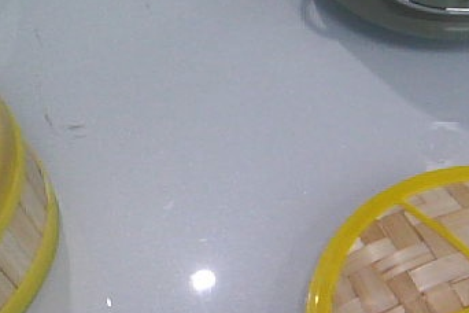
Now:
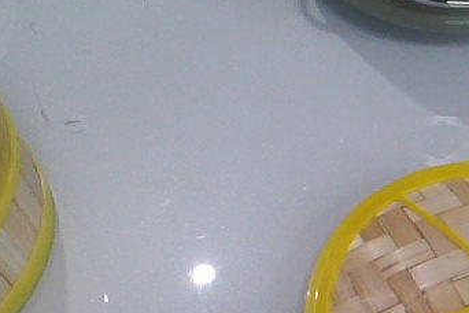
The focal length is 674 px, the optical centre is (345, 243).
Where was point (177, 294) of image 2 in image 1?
[179, 297]
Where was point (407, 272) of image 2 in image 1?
[407, 274]
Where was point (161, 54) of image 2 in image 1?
[164, 60]
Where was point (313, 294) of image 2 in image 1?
[314, 296]
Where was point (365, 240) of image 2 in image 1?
[365, 243]
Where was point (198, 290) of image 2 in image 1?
[200, 293]
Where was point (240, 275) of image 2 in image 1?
[242, 277]
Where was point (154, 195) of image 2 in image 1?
[157, 199]
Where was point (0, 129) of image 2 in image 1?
[6, 134]
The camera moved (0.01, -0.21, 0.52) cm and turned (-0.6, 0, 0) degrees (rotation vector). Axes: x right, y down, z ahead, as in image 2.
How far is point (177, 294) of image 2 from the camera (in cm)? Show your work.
Match in image 1: (179, 297)
Lens distortion: small
Corrected for the turn = (179, 297) rotated by (0.6, 0, 0) degrees = (179, 290)
Shift in y = 290 - 294 = -4 px, too small to triangulate
Depth by eye ≈ 39.3 cm
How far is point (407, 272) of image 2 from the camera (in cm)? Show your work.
Match in image 1: (407, 274)
Lens distortion: small
Corrected for the turn = (407, 274) rotated by (0.6, 0, 0) degrees = (407, 267)
Shift in y = 267 - 272 = -5 px, too small to triangulate
Depth by eye ≈ 36.6 cm
